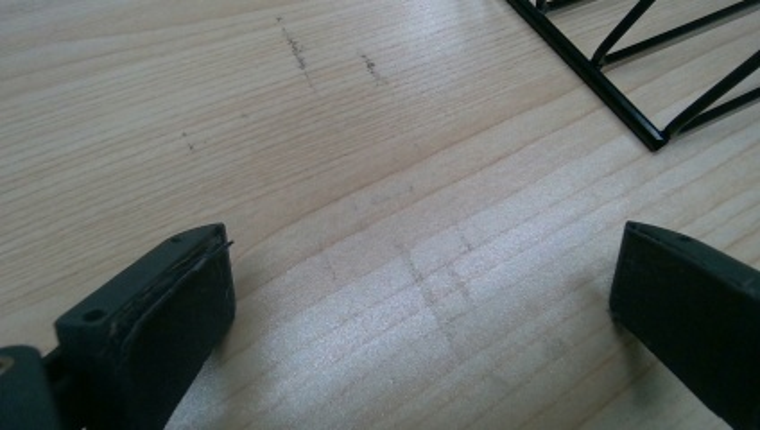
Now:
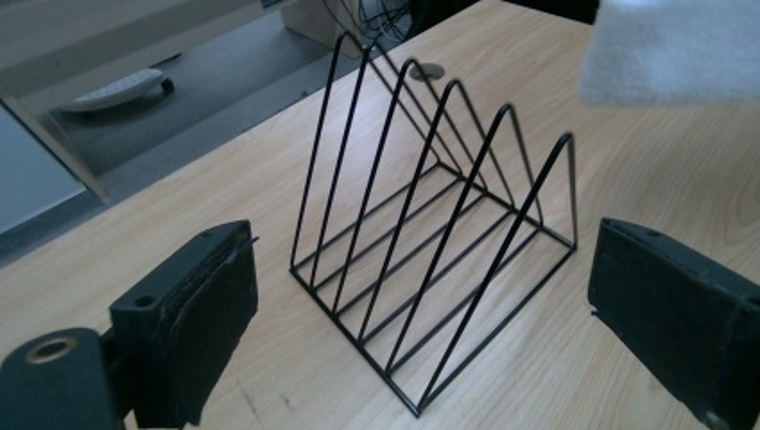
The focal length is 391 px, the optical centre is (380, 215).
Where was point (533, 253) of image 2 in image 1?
out of view
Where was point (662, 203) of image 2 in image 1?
out of view
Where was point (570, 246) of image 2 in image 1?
out of view
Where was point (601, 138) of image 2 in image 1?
out of view
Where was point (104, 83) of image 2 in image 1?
out of view
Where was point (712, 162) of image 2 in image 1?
out of view
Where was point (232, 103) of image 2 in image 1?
out of view
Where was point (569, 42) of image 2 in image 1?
out of view
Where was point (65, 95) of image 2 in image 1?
out of view
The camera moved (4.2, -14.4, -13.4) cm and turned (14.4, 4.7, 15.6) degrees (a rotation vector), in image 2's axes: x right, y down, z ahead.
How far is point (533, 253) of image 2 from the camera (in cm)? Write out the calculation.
In image 1: out of view, so can't triangulate
Depth ≈ 33.3 cm
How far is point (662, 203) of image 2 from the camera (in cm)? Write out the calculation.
In image 1: out of view, so can't triangulate
Depth ≈ 35.3 cm
